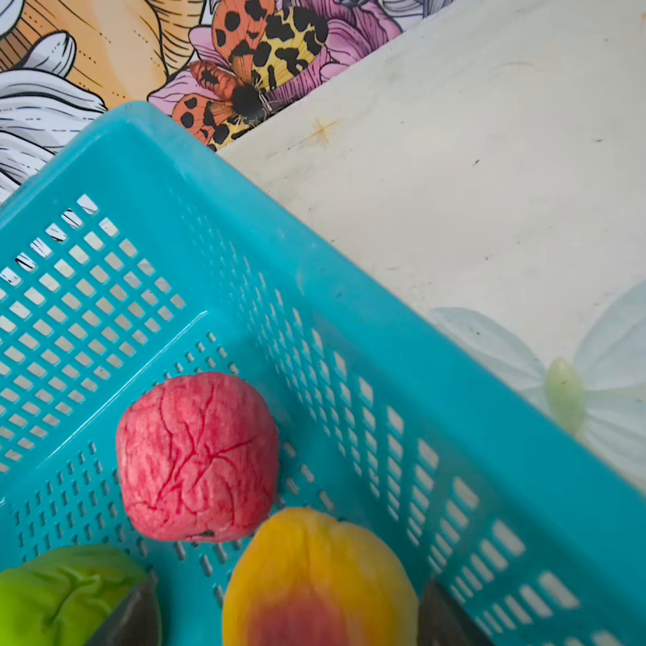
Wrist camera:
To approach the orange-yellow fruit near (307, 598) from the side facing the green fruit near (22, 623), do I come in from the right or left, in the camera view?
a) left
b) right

a

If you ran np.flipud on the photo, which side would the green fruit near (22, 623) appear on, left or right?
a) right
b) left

b

